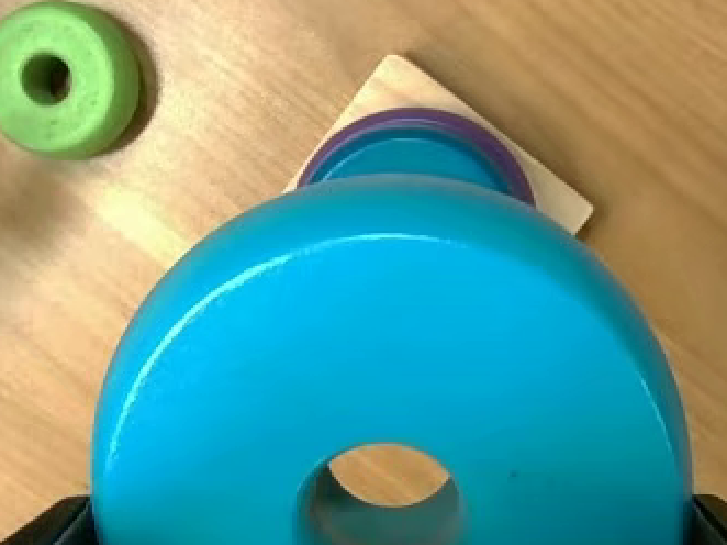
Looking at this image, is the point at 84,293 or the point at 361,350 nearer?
the point at 361,350

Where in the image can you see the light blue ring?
(216, 429)

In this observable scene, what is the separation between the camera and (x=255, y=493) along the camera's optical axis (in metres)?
0.09

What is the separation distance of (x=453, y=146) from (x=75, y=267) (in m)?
0.16

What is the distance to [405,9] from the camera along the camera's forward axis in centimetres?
28.6

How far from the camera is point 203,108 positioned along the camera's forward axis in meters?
0.30

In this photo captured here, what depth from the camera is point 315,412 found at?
82mm

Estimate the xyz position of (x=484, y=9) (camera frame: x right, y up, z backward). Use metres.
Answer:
(0.041, 0.089, -0.283)

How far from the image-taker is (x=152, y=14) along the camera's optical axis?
0.30 metres

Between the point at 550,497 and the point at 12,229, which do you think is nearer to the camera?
the point at 550,497

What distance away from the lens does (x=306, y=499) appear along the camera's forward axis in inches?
3.49

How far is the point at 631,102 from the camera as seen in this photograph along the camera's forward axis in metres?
0.28

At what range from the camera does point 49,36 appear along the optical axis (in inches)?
11.11

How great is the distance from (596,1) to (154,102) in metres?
0.16

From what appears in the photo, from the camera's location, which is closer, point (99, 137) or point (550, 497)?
point (550, 497)

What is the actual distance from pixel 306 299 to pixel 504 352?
0.062 feet

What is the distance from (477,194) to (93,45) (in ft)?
0.76

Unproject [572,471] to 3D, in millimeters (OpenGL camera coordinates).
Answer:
(20, -19, -82)
